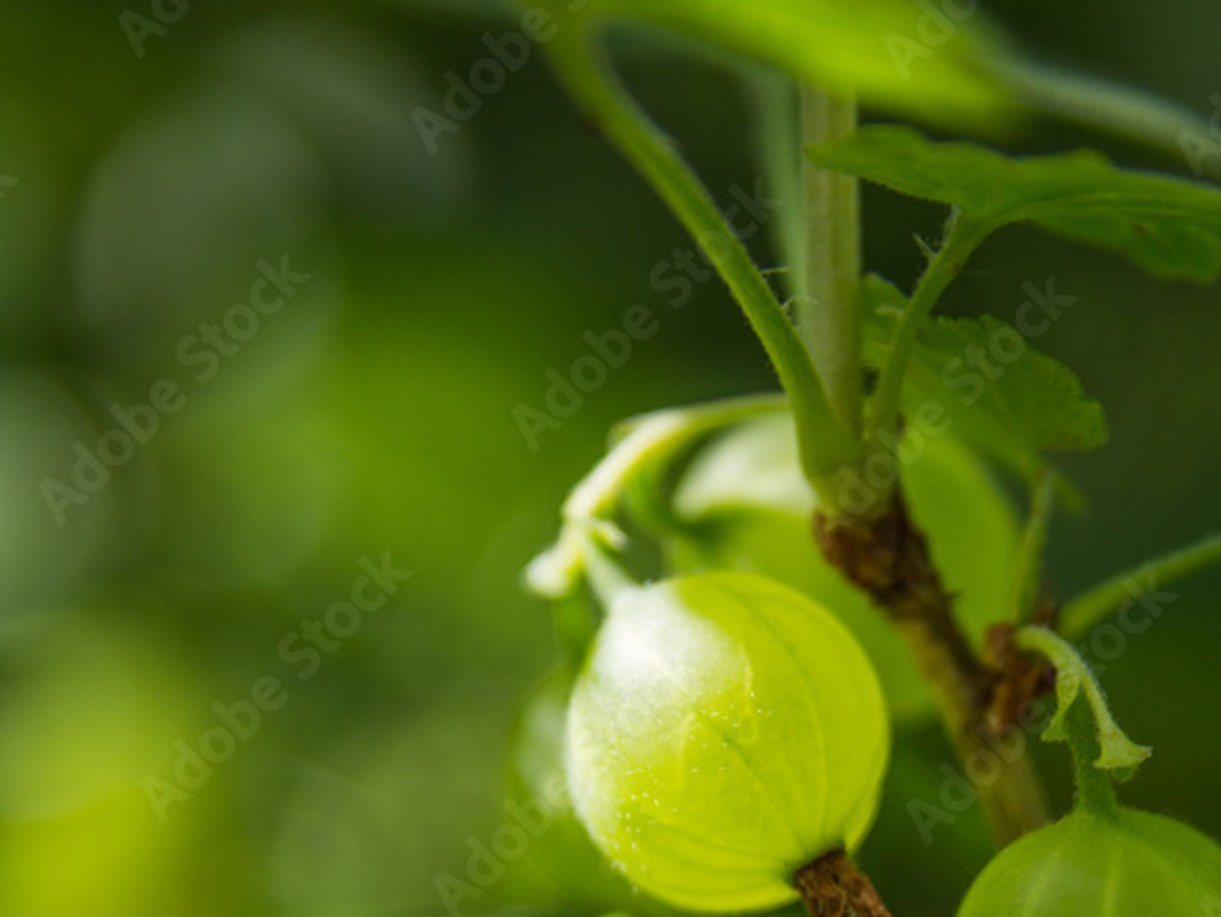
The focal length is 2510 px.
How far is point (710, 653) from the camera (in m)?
0.109
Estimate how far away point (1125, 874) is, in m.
0.103
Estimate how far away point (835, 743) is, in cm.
10.8
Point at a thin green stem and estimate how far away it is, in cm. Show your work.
Location: (706, 238)
Endpoints: (567, 31), (848, 459)
Apparent size = sqrt((848 - 567)**2 + (459 - 31)**2) = 512 px
Real size ~ 2.1 cm
Depth = focal length * real size / apparent size = 2510 * 2.1 / 512 = 10.3 cm
